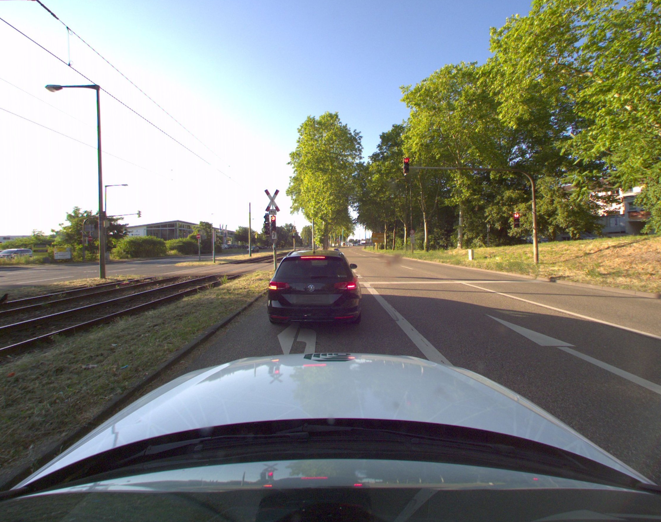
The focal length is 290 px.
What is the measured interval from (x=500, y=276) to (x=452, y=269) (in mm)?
4006

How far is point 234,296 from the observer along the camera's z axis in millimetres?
7904

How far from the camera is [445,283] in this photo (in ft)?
37.6

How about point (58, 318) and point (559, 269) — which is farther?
point (559, 269)

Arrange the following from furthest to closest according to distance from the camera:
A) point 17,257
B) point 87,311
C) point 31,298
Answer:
1. point 17,257
2. point 31,298
3. point 87,311

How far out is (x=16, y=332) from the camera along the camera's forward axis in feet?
18.8

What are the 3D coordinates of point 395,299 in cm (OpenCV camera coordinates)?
(185, 105, 831)

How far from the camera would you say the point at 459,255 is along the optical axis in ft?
87.1

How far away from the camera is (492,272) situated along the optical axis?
53.1 ft

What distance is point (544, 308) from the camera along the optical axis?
7.00m

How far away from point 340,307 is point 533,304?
18.6 ft

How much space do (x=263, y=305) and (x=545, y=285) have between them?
1021cm

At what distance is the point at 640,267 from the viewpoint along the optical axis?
446 inches

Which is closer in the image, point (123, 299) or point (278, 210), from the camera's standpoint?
point (123, 299)

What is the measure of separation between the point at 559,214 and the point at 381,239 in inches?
1722

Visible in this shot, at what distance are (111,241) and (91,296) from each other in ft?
131

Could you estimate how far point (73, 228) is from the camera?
3522cm

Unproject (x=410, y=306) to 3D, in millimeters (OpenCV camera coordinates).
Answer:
(1969, 1100, 7183)

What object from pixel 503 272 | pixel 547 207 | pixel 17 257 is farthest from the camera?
pixel 17 257

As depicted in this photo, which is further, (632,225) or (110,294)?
(632,225)

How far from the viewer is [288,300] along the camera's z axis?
4896 millimetres

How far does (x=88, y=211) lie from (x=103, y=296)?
36416mm

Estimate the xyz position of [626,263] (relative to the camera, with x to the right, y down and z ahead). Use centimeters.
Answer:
(1222, 6, 1216)
